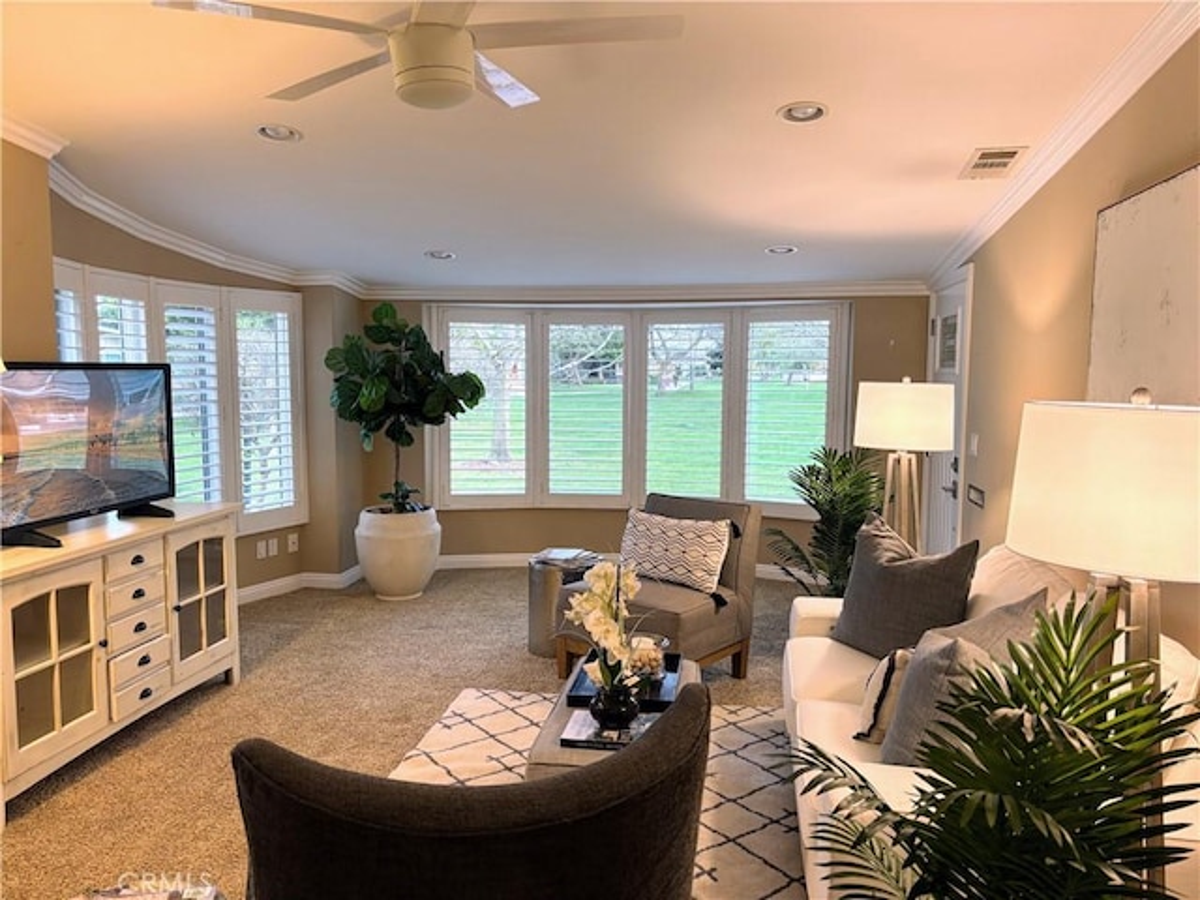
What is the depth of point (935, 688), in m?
1.88
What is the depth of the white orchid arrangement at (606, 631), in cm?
243.4
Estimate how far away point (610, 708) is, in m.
2.44
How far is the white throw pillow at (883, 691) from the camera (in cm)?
219.9
